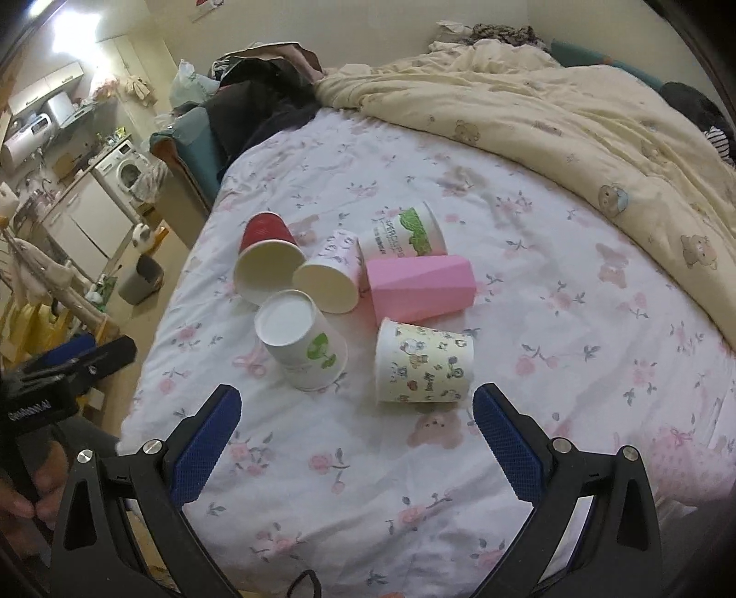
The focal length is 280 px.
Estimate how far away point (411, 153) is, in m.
0.476
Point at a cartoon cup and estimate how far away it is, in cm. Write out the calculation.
Location: (420, 364)
Opposite edges: (421, 402), (427, 327)
Span in the image = √((427 - 421)² + (402 - 327)²) = 75 px
Physical span ≈ 5.6 cm
Depth = focal length · physical span / span in the image = 280 · 5.6 / 75 = 20.9 cm
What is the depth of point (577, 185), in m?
0.286
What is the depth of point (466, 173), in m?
0.396
